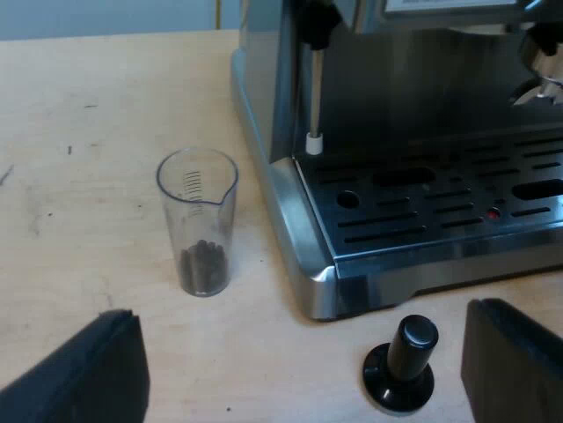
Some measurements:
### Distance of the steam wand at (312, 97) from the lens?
It's about 38.7 centimeters away.

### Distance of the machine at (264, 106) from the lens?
It's about 44.2 centimeters away.

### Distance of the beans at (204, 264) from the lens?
It's about 38.4 centimeters away.

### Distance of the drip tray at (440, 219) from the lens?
It's about 41.4 centimeters away.

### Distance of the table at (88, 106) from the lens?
It's about 55.6 centimeters away.

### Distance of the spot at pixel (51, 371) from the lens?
It's about 8.8 centimeters away.

